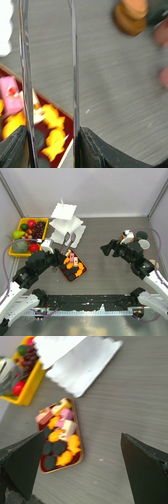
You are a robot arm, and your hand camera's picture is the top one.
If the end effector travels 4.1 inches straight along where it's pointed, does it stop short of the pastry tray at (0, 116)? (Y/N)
Y.
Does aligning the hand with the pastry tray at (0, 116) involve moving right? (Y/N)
N.
